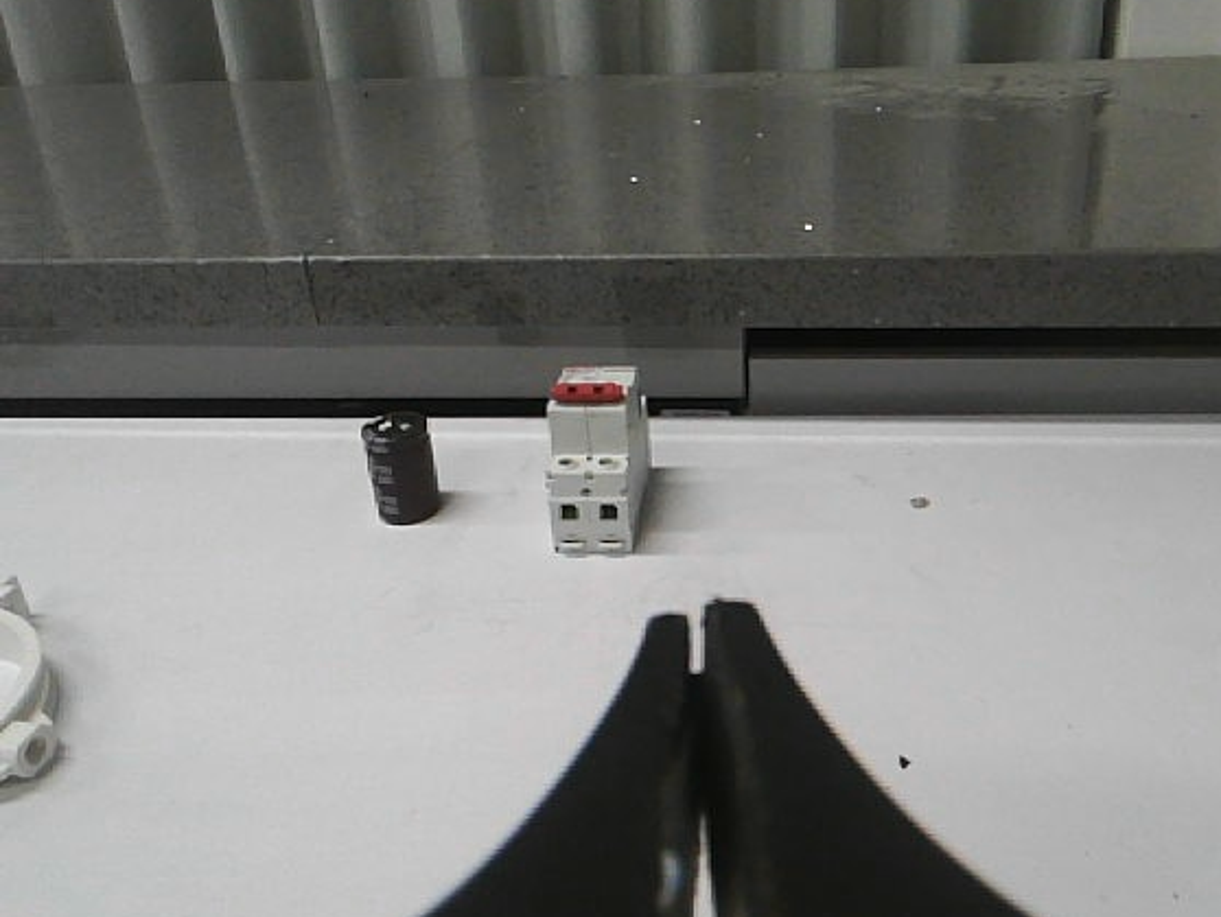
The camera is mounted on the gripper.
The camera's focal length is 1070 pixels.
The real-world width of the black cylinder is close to 2.8 cm.
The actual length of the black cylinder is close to 5.1 cm.
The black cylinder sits 49.2 cm from the camera.
